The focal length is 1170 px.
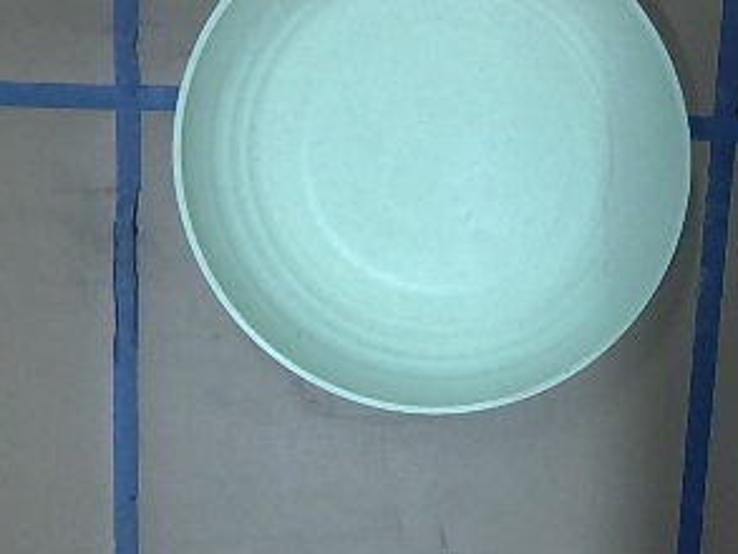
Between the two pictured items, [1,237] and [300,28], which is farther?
[1,237]

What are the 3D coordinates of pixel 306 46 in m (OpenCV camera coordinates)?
(-0.025, -0.092, 0.472)

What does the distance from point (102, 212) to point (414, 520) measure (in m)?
0.184

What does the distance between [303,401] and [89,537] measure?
11.3 centimetres

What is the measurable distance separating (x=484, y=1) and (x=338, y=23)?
0.059m

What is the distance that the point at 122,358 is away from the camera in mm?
514

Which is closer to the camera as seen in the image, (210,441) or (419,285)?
(419,285)

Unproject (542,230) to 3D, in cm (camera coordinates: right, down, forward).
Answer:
(7.1, -1.9, 47.1)

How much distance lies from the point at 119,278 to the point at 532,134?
183mm

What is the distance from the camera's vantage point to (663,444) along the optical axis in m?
0.483

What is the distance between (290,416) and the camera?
507mm

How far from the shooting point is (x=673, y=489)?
1.594 feet

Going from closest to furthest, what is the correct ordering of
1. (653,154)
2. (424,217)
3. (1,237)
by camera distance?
1. (653,154)
2. (424,217)
3. (1,237)

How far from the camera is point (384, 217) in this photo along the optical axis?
0.481m

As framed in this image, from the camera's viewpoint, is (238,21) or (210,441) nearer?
(238,21)

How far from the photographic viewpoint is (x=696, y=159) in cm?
45.8

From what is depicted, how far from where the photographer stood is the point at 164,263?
1.651ft

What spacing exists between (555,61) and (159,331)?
0.200 meters

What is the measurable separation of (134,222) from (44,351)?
0.069m

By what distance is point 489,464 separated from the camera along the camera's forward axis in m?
0.497

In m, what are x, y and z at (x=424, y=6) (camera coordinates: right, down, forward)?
(0.022, -0.108, 0.462)

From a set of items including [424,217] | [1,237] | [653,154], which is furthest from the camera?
[1,237]

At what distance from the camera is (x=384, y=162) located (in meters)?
0.477
